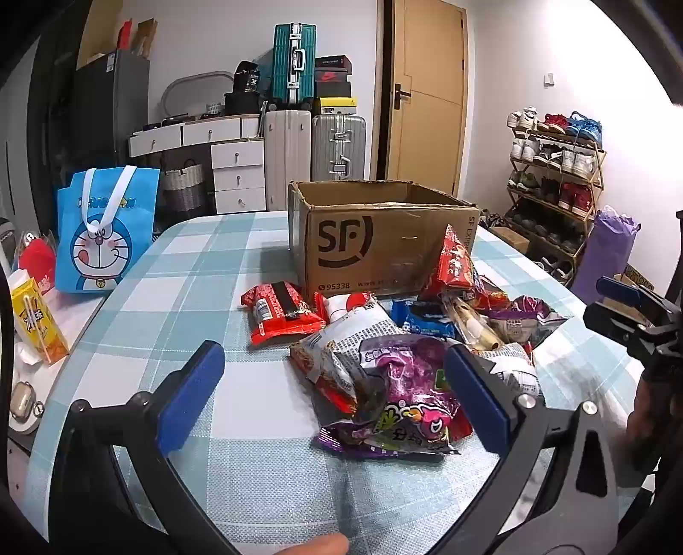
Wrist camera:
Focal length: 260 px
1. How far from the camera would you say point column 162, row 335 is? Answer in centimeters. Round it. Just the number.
31
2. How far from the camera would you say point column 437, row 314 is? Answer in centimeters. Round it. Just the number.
33
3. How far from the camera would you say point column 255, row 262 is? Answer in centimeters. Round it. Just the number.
51
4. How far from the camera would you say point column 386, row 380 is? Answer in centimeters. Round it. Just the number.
20
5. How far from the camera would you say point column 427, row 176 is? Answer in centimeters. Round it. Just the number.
330
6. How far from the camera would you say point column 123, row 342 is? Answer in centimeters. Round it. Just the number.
29
